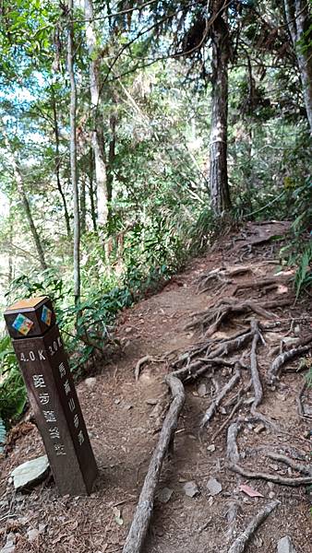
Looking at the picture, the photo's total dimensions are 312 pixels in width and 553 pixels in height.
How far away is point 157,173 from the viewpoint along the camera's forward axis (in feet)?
32.1

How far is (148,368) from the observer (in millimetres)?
3857

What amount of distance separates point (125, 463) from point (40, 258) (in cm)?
960

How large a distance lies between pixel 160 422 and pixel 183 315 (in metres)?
2.04

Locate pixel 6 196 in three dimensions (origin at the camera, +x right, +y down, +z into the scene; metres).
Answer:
(-5.01, -2.68, 11.97)

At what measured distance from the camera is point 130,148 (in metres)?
9.88

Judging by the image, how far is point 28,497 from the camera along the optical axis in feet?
8.00

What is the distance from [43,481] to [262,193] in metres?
8.93

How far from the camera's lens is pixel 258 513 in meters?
2.04

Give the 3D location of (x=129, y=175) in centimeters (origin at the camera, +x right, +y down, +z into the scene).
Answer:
(-75, -290, 1023)

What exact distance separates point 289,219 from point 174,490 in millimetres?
6439

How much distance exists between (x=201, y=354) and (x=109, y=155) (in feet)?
27.3

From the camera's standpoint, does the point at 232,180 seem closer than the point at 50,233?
Yes

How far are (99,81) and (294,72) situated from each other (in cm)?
418

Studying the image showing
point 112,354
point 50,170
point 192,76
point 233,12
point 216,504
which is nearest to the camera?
point 216,504

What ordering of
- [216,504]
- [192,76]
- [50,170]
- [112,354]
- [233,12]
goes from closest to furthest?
1. [216,504]
2. [112,354]
3. [233,12]
4. [192,76]
5. [50,170]

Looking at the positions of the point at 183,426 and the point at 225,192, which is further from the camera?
the point at 225,192

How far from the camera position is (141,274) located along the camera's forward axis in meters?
6.36

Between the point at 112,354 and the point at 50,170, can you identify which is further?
the point at 50,170

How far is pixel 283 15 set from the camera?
6.03 meters

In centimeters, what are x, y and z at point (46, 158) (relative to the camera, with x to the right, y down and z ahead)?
(-330, -355, 1076)

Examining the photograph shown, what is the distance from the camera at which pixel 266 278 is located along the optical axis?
4.78 metres

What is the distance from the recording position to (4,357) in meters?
3.61
